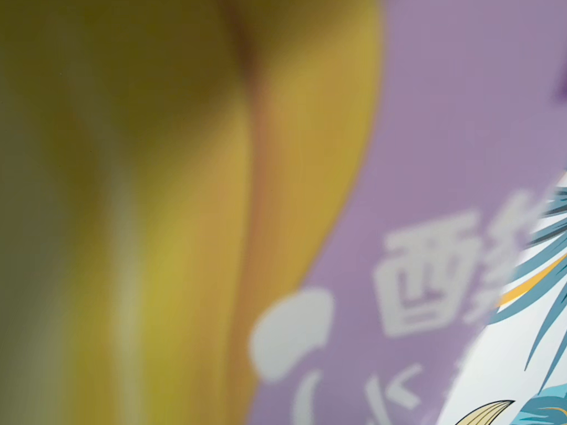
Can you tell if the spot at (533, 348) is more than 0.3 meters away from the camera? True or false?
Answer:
True.
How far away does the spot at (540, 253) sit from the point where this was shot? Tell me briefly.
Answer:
About 0.499 meters.
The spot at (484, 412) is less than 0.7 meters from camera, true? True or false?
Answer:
True.
